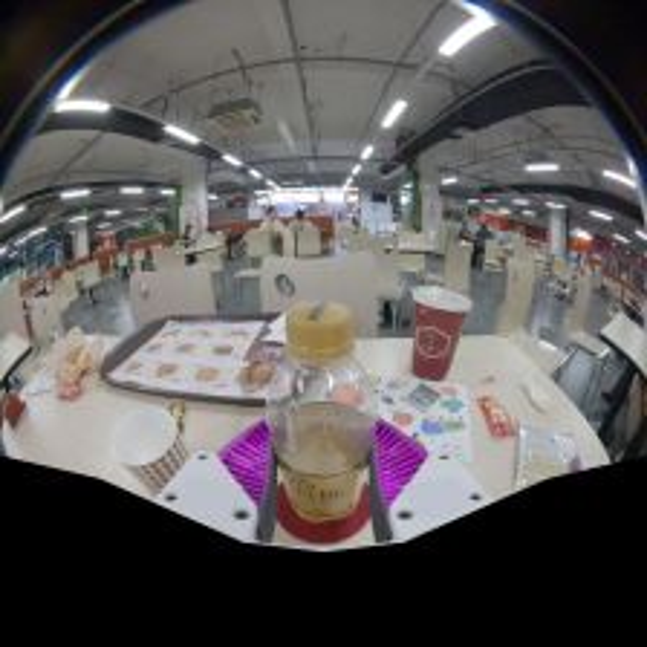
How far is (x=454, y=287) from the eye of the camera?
161.3cm

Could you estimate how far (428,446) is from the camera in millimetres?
238

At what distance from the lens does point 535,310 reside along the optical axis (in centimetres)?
287.4

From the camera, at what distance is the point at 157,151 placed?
12.696ft

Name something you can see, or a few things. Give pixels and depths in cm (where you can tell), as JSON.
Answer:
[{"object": "clear plastic bottle", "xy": [322, 434]}, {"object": "red paper cup", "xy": [437, 330], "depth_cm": 31.5}, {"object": "white patterned cup", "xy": [148, 446], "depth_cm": 18.8}, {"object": "tray", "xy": [192, 359], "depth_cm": 40.1}, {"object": "white tabletop", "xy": [73, 434]}]

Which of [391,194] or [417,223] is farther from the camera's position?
[391,194]

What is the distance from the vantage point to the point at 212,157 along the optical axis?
4.541 metres

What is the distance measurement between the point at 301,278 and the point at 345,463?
2.082ft

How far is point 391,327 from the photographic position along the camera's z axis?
2319mm

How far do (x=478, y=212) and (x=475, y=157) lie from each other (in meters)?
1.887

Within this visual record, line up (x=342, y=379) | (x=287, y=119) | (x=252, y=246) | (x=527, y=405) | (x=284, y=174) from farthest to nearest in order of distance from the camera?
(x=284, y=174), (x=287, y=119), (x=252, y=246), (x=527, y=405), (x=342, y=379)

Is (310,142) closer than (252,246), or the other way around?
(252,246)

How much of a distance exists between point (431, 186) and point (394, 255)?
533.2 centimetres

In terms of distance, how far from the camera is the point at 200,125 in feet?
10.951

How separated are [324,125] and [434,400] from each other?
20.119 feet

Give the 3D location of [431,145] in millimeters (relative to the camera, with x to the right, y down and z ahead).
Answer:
(2351, -3883, 4143)

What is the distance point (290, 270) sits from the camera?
695 mm

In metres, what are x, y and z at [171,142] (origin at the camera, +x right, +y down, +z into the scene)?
(-2.882, -3.369, 3.083)
